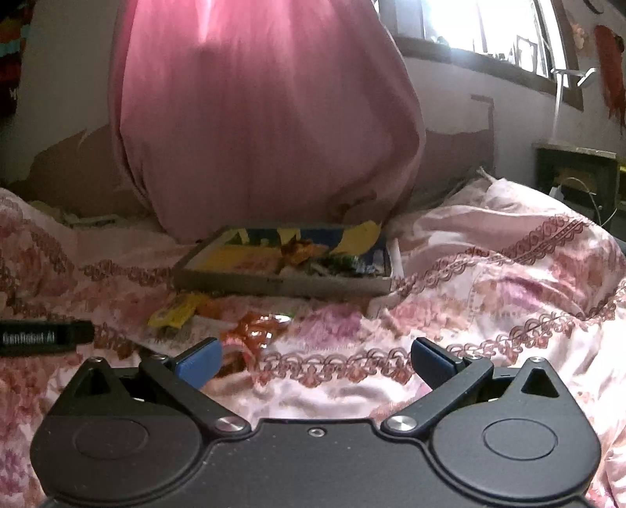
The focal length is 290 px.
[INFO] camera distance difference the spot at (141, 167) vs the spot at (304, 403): 40 centimeters
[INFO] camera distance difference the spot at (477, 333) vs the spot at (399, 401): 8 centimeters
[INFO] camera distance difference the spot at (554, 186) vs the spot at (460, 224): 23 centimeters
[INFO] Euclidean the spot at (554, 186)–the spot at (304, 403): 107 centimeters
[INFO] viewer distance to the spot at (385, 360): 30 centimeters
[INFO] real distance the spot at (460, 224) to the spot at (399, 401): 39 centimeters
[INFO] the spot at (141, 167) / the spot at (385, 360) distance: 76 centimeters
